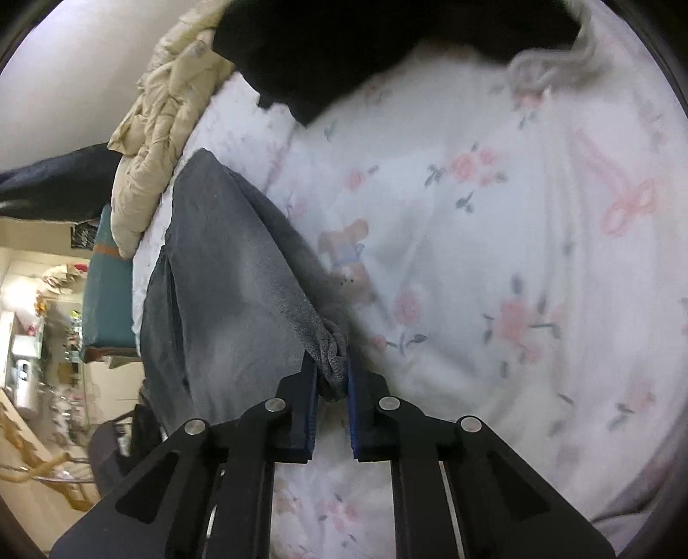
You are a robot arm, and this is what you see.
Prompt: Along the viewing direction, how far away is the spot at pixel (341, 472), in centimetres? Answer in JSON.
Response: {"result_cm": 17.1}

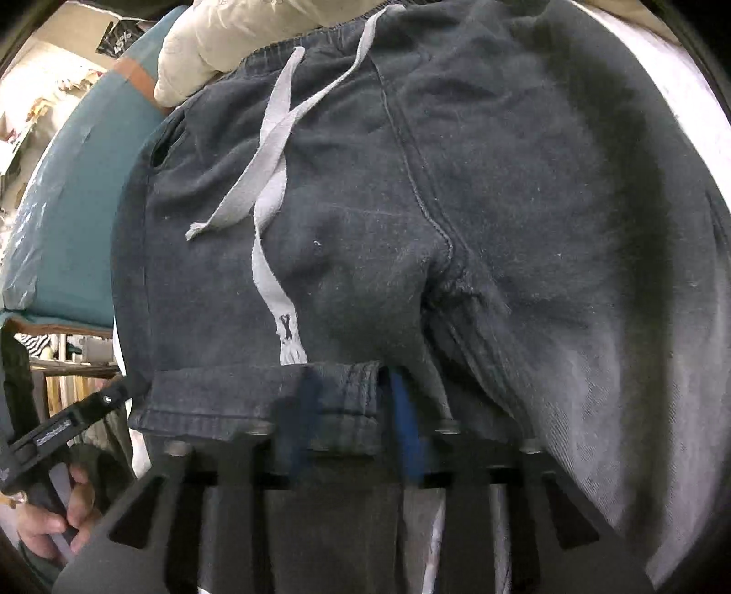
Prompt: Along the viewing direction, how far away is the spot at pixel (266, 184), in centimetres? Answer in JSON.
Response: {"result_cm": 15.1}

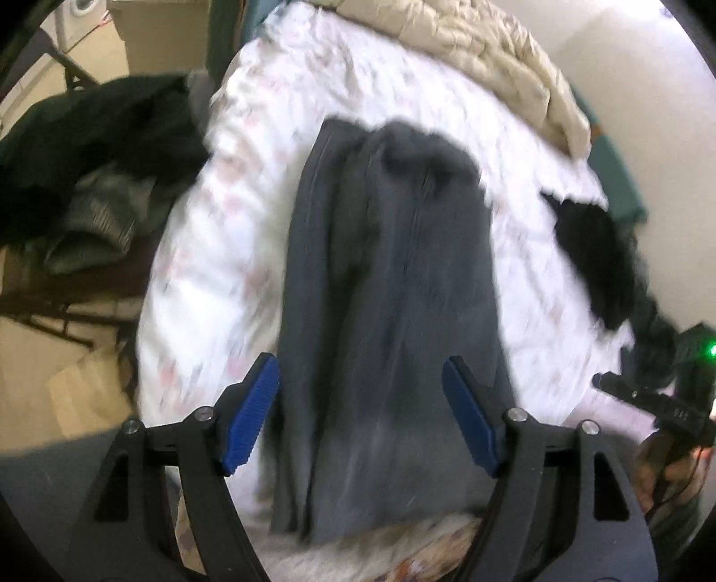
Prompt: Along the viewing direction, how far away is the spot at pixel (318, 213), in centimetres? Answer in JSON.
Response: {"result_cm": 27.5}

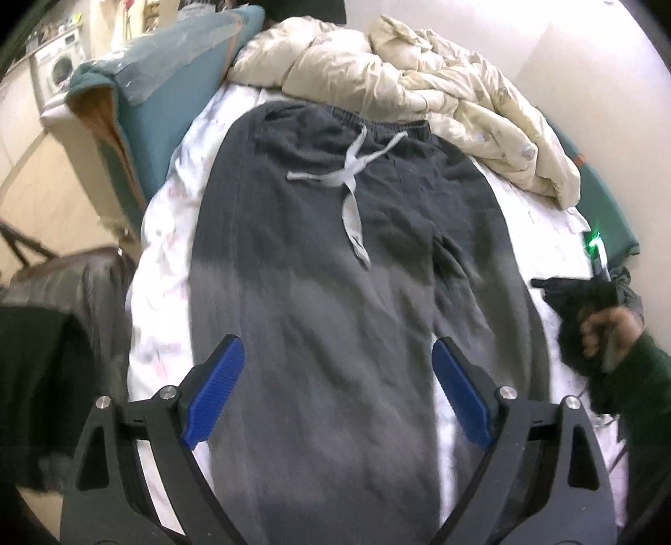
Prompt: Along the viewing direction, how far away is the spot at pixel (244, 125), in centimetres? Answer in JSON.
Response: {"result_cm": 33.4}

